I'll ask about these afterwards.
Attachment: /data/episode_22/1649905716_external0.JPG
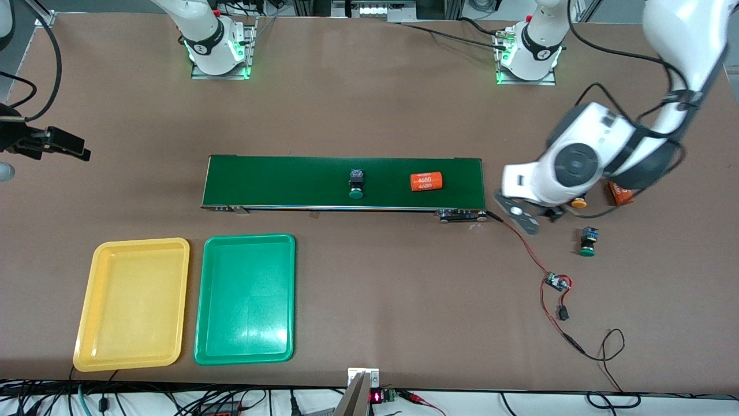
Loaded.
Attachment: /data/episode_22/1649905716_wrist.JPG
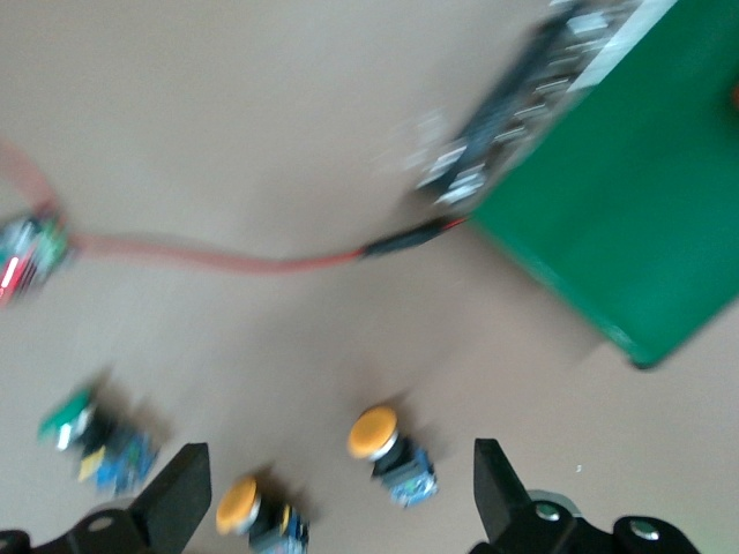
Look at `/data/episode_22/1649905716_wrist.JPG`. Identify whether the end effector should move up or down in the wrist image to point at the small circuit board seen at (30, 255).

up

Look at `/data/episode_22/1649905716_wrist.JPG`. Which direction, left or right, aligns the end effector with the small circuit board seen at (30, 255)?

left

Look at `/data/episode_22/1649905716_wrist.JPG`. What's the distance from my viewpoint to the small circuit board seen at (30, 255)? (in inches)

roughly 11.2 inches

